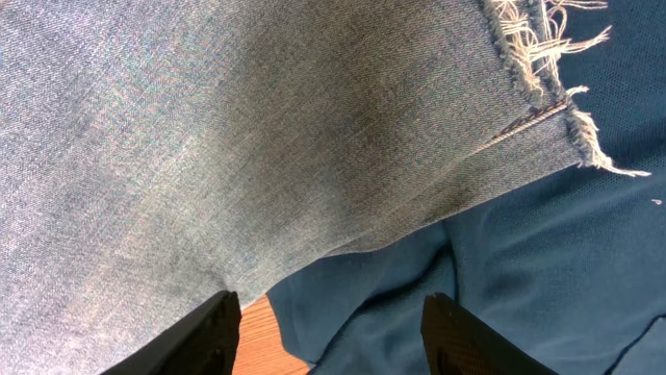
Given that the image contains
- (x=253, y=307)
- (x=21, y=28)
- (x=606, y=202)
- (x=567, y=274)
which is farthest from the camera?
(x=253, y=307)

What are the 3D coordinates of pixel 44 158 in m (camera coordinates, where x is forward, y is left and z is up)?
(0.153, 0.131, 0.013)

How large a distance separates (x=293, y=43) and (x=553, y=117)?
4.47 inches

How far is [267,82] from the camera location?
137 mm

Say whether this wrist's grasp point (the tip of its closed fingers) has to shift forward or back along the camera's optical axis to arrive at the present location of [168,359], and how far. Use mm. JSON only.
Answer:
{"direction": "back", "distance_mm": 37}

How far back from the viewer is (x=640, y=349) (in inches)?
8.65

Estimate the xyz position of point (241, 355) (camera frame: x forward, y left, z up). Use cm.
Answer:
(25.3, 6.6, -12.8)

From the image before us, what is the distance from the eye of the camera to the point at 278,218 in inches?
6.59

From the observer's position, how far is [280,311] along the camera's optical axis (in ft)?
0.646

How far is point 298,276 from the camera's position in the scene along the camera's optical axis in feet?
0.598

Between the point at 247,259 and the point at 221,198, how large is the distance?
0.123ft

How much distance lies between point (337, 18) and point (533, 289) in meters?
0.174

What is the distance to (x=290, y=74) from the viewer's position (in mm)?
136

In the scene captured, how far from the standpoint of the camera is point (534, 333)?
20.3 cm

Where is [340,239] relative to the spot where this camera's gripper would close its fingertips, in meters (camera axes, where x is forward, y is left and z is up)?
(0.076, -0.006, 0.008)

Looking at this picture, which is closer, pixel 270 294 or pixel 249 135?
pixel 249 135

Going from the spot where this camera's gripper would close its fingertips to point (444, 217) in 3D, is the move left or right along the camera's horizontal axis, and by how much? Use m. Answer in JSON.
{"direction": "right", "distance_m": 0.057}

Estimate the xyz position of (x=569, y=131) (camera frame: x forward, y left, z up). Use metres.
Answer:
(0.147, -0.105, 0.024)

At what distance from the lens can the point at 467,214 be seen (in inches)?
6.51

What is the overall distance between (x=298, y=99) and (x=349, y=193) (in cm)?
4.9

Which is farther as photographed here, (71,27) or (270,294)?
(270,294)

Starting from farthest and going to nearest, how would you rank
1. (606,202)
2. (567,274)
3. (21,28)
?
(567,274), (606,202), (21,28)

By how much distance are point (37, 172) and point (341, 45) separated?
0.151m

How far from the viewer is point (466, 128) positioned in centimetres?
14.4

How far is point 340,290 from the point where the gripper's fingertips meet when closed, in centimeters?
9.5

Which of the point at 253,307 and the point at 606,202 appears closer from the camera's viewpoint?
the point at 606,202

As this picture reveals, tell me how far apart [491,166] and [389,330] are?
117mm
